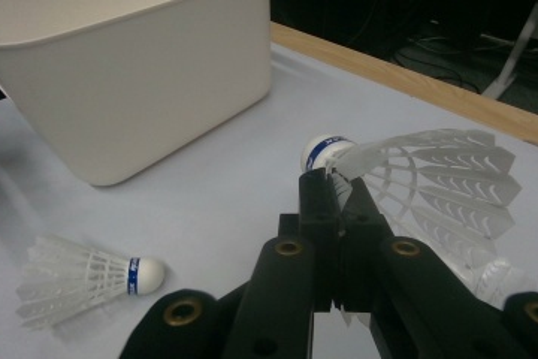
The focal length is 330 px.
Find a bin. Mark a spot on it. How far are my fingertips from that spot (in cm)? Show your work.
Where the fingertips would meet: at (320, 197), depth ≈ 11.2 cm
Bin: at (130, 83), depth ≈ 26.1 cm
Forward = object depth - fingertip depth = 26.1 - 11.2 = 14.9 cm
Right of the fingertips ≈ -14.1 cm
Down from the fingertips ≈ -8.4 cm
Straight-line distance = √(forward² + right² + down²) = √(14.9² + (-14.1)² + (-8.4)²) = 22.2 cm
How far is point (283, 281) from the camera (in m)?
0.062
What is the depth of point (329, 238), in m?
0.080
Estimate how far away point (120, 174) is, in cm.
30.4
